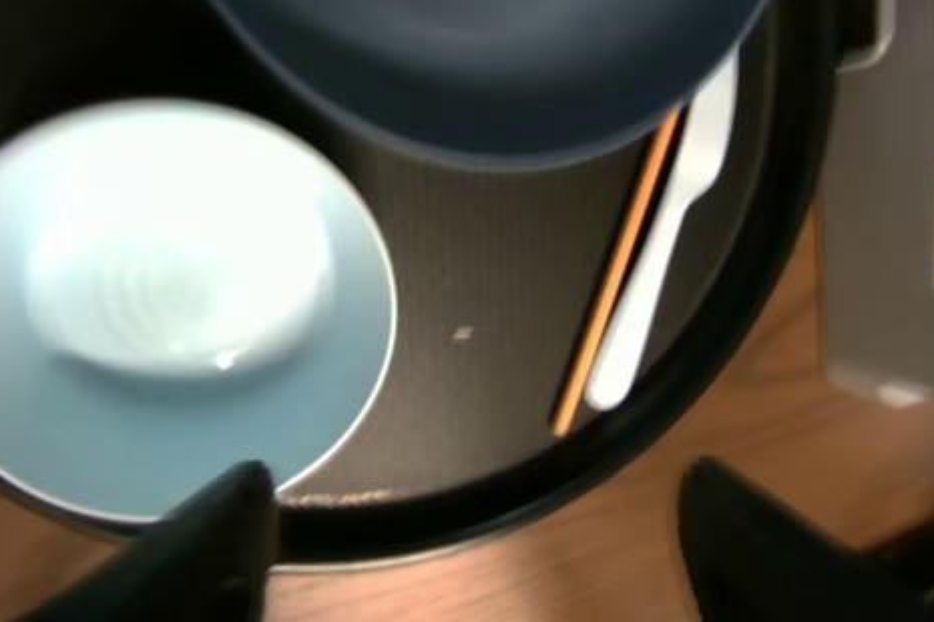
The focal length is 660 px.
Operator: Would going 15 cm forward leave the gripper's fingertips short of the utensil at (708, 127)? Reply YES or NO.
Robot: YES
Operator: Left or right: which way does the chopstick at (601, 312) travel to reach the round tray at (29, 33) in this shot?
Robot: Left
Operator: Are the fingers to the right of the utensil at (708, 127)? Reply YES or NO.
Robot: NO
Operator: Which way does the round tray at (29, 33) have to go in the picture to reach the chopstick at (601, 312)? Up or down?
Robot: Down
